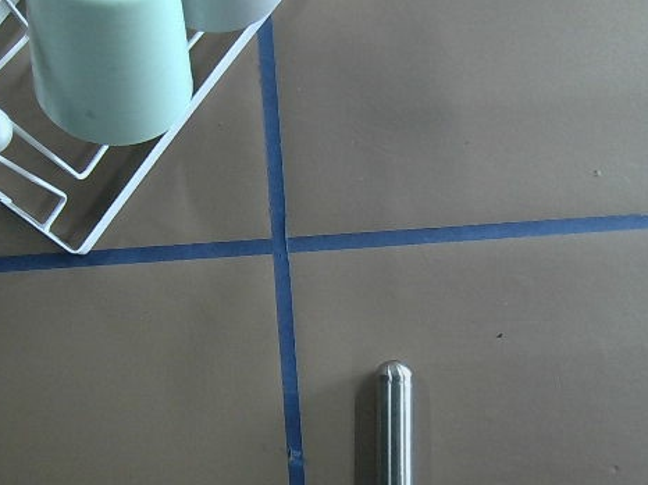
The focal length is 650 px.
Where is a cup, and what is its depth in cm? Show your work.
Location: (110, 45)
Edges: (32, 60), (188, 60)
Size in pixels = 188 − 32 = 156 px
Physical size ≈ 6.8 cm
Distance from the camera = focal length × physical size / size in pixels = 650 × 6.8 / 156 = 28.3 cm
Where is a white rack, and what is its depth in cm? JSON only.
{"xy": [57, 184], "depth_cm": 39.7}
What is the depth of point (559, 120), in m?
0.41
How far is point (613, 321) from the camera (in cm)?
41.5
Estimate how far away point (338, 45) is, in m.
0.41
